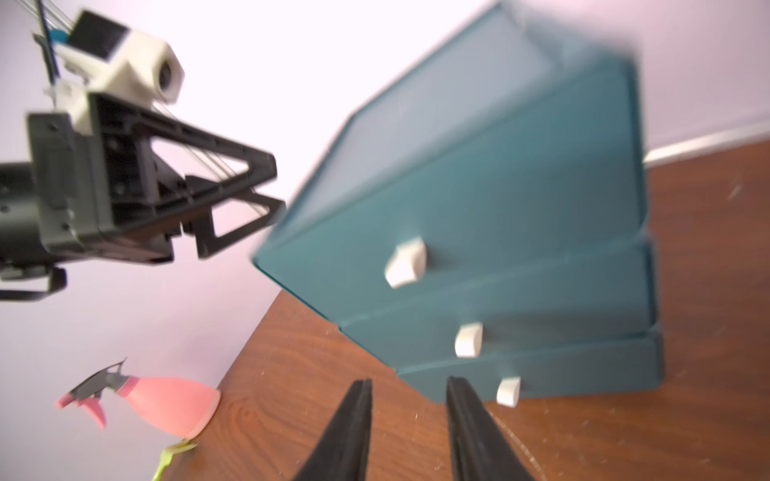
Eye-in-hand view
(1) State the distance between the gripper fingertips and the dark teal plastic drawer chest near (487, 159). I need it in inches.
Solution: 3.4
